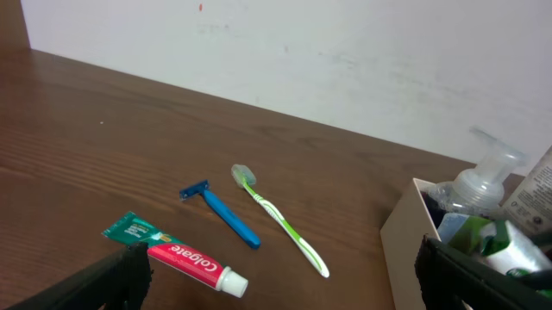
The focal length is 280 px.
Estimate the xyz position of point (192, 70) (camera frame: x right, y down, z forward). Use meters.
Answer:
(-0.182, -0.183, 0.595)

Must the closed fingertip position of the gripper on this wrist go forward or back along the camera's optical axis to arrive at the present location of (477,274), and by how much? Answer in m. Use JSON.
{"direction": "back", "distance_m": 0.027}

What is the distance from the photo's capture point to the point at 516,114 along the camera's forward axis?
57.9cm

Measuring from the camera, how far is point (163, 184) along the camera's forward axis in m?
0.349

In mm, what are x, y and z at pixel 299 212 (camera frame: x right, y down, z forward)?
(28, 74, 367)

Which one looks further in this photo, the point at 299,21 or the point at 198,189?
the point at 299,21

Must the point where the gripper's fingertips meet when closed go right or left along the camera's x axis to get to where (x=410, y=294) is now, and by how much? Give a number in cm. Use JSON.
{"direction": "right", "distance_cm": 12.5}

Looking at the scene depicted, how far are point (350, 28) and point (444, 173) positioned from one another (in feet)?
1.132

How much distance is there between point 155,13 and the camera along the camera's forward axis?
0.545 meters

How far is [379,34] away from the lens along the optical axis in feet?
1.723

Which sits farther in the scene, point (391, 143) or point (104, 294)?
point (391, 143)

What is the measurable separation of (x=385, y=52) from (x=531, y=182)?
0.349 meters

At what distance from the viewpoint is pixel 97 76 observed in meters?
0.561

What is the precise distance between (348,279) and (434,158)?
0.433 m

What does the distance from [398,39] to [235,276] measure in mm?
507

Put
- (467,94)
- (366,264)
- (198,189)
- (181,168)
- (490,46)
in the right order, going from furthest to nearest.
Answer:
(467,94), (490,46), (181,168), (198,189), (366,264)

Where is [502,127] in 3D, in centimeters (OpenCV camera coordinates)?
(48.2, -6.0, 59.6)

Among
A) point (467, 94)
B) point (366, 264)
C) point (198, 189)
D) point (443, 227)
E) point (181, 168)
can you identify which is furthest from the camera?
point (467, 94)

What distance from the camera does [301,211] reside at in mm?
369

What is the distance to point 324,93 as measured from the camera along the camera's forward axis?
1.947ft

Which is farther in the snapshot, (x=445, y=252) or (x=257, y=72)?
(x=257, y=72)

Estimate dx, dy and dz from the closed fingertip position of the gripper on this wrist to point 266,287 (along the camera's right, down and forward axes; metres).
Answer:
(-0.010, 0.092, 0.171)

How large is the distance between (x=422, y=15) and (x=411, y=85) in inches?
5.08

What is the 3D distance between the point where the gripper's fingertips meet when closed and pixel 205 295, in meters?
0.186

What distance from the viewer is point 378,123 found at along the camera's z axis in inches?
24.29

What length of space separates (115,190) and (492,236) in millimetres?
394

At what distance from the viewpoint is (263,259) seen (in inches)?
11.48
